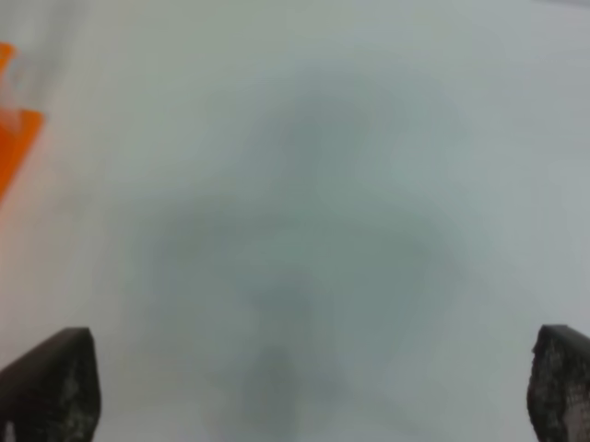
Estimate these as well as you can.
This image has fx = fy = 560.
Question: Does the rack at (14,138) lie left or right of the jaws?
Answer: left

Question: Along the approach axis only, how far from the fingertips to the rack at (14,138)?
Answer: 0.193 m

